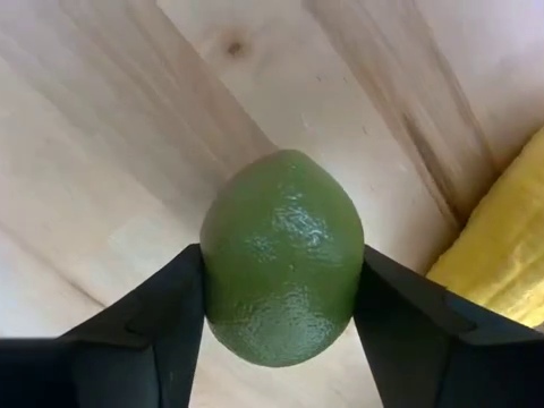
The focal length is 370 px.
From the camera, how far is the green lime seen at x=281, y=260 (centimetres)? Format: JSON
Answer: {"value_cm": 8.8}
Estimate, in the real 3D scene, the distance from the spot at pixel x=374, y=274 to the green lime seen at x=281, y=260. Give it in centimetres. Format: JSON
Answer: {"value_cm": 2.2}
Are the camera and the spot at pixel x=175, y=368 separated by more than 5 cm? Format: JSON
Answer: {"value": true}
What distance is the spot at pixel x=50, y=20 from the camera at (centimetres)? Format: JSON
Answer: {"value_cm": 10.1}
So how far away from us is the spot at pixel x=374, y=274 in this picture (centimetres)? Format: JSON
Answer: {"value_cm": 8.7}
